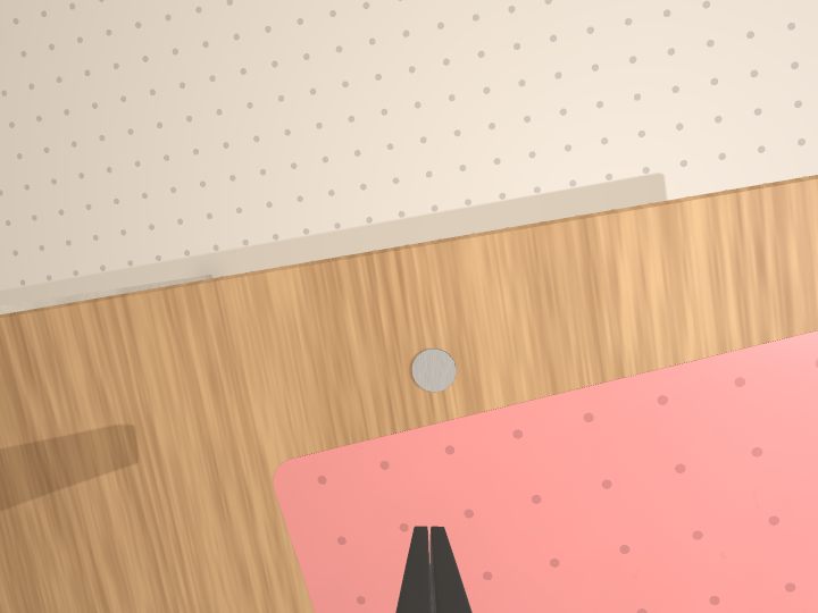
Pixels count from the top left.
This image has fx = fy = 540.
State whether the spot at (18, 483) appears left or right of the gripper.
Left.

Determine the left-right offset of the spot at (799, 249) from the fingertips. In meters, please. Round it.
0.18 m to the right.

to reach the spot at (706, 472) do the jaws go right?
Yes.

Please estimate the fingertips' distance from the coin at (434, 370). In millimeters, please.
162 mm.

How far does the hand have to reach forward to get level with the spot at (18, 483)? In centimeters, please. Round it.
19 cm.

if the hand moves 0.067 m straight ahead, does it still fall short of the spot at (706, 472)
Yes.

